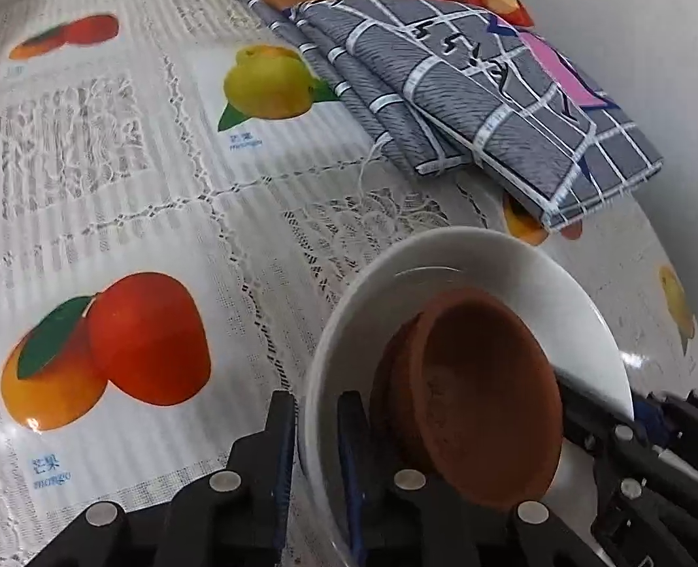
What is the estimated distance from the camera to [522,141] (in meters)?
0.16

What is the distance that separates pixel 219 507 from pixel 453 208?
17.6 cm

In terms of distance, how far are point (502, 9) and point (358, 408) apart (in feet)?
1.19

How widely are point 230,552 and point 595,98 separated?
1.272 ft

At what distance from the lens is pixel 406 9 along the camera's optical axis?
0.22m

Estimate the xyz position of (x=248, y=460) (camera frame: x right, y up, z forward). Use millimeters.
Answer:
(-22, -40, 82)

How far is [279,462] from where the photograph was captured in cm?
8.1

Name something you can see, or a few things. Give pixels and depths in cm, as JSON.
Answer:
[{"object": "fruit-print tablecloth", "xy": [112, 188], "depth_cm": 15.4}]

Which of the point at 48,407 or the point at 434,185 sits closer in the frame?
the point at 48,407

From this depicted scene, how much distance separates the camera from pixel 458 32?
8.91 inches

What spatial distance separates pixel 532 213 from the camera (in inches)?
6.71

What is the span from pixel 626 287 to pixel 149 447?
291 mm

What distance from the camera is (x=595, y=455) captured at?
109 millimetres

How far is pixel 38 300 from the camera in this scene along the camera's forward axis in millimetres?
123

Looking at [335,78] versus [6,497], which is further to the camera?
[335,78]

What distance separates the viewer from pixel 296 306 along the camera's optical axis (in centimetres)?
15.6

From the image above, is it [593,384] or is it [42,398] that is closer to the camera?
[42,398]

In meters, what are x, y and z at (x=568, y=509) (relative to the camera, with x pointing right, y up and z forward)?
(0.085, -0.083, 0.118)
